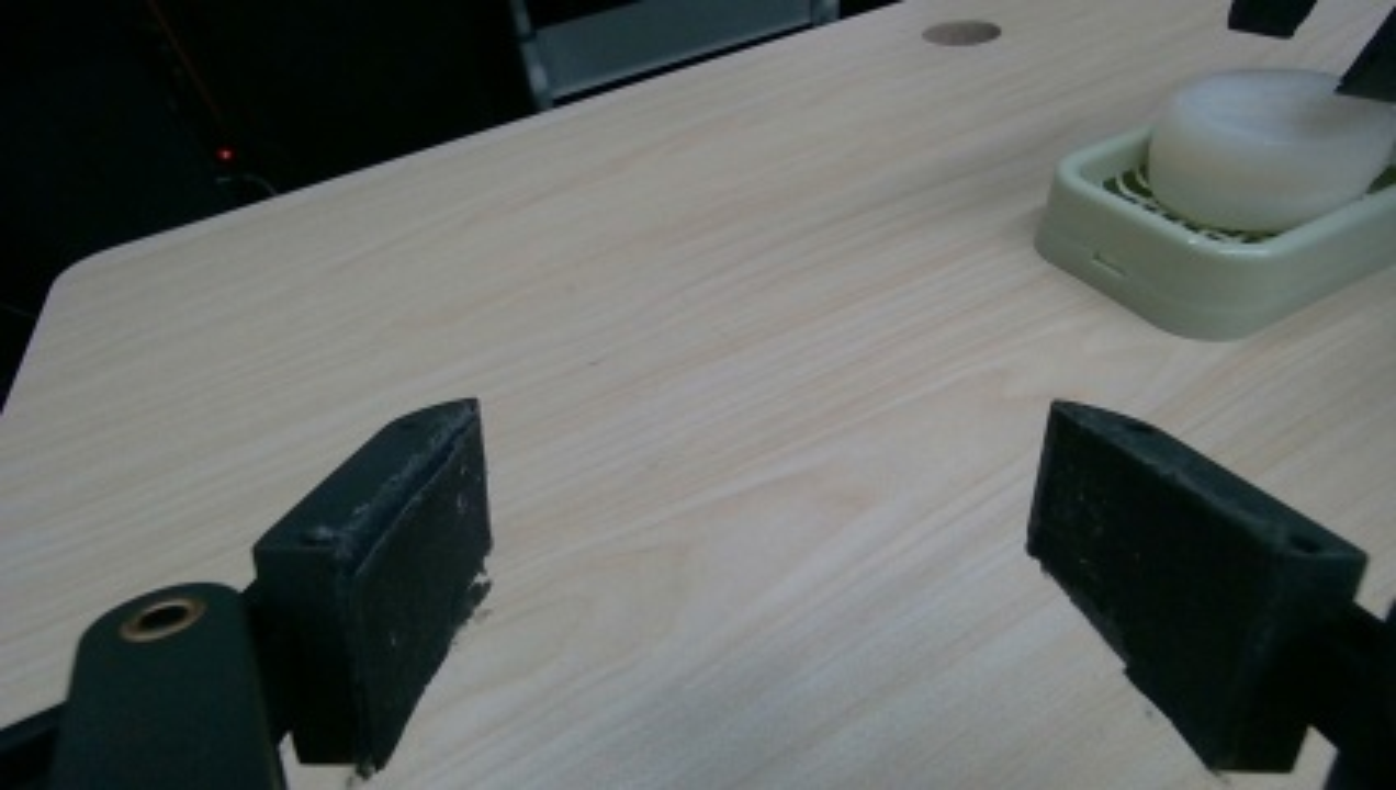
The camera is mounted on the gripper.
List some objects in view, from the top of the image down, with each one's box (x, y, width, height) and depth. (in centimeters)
1. white soap bar: [1149, 69, 247, 161]; 23.0 cm
2. green soap dish: [1037, 128, 359, 211]; 25.3 cm

